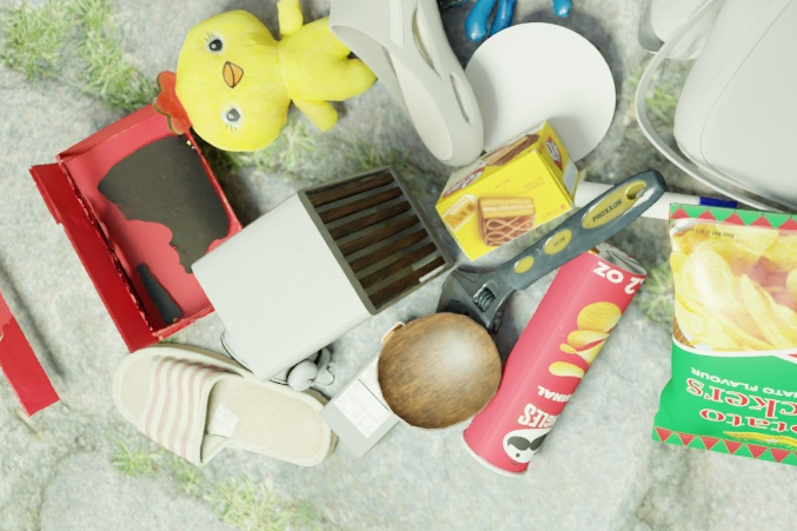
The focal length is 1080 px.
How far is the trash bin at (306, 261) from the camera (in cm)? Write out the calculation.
Opposite edges: (223, 342), (424, 216)
Physical span across the view ≈ 20.9 cm
Apparent span = sqrt((424 - 223)^2 + (342 - 216)^2) = 237 px
Depth = focal length * physical span / apparent span = 1080 * 20.9 / 237 = 95.2 cm
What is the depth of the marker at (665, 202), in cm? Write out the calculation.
Opposite edges: (578, 185), (736, 207)
Physical span across the view ≈ 13.8 cm
Apparent span = sqrt((736 - 578)^2 + (207 - 185)^2) = 160 px
Depth = focal length * physical span / apparent span = 1080 * 13.8 / 160 = 93.2 cm
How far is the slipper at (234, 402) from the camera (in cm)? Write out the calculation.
Opposite edges: (115, 370), (326, 458)
Physical span across the view ≈ 23.9 cm
Apparent span = sqrt((326 - 115)^2 + (458 - 370)^2) = 229 px
Depth = focal length * physical span / apparent span = 1080 * 23.9 / 229 = 112.7 cm
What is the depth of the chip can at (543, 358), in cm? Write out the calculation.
Opposite edges: (618, 249), (482, 464)
Physical span across the view ≈ 22.9 cm
Apparent span = sqrt((618 - 482)^2 + (464 - 249)^2) = 254 px
Depth = focal length * physical span / apparent span = 1080 * 22.9 / 254 = 97.4 cm
